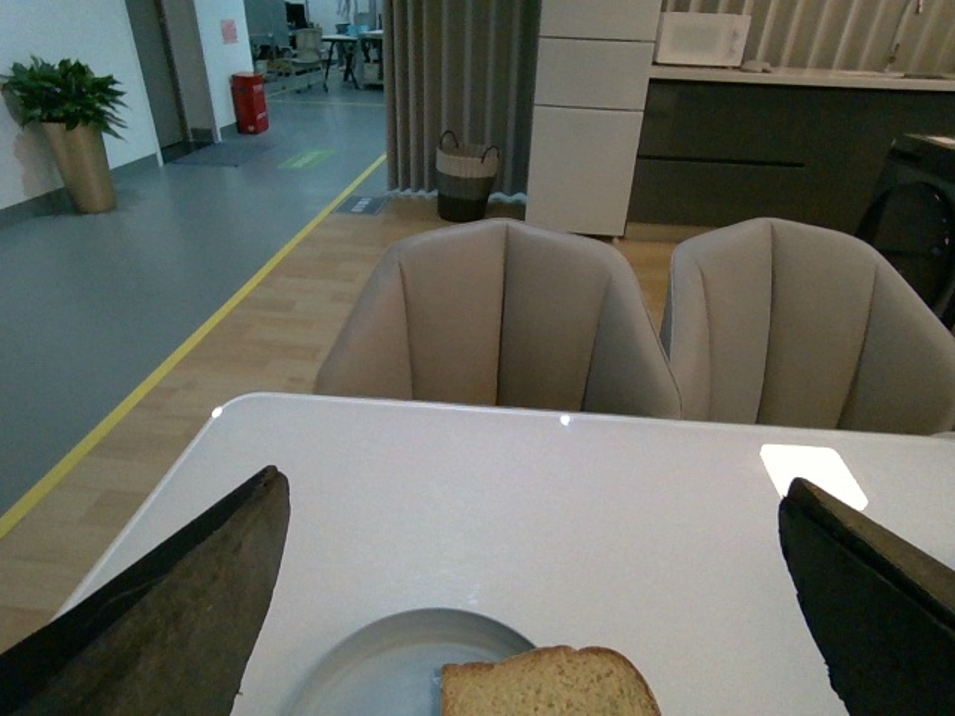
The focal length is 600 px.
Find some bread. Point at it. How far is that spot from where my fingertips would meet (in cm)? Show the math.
Where the fingertips would meet: pixel (529, 492), depth: about 10.2 cm
Bread: pixel (551, 685), depth: about 38.6 cm
Ahead = object depth - fingertip depth = 38.6 - 10.2 = 28.4 cm
Right of the fingertips: about 4.0 cm
Down from the fingertips: about 18.6 cm
Total distance = sqrt(ahead^2 + right^2 + down^2) = sqrt(28.4^2 + 4.0^2 + 18.6^2) = 34.2 cm
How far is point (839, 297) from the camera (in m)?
0.840
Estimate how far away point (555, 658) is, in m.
0.402
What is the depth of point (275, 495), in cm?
9.3
